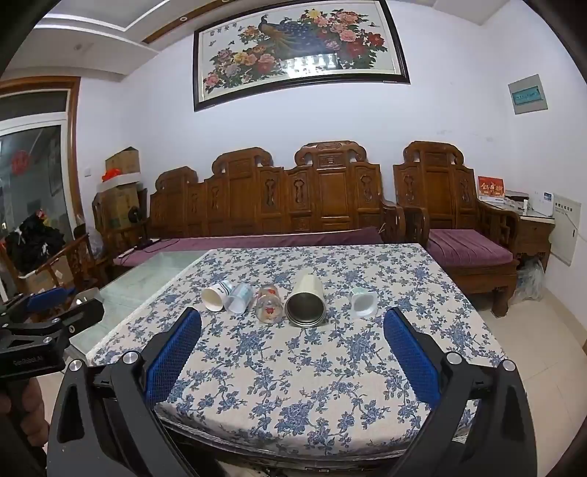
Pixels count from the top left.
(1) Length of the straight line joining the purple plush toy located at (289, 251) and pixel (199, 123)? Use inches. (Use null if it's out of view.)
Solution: null
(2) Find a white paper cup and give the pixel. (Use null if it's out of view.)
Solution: (214, 296)
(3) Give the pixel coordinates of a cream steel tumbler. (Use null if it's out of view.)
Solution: (306, 301)
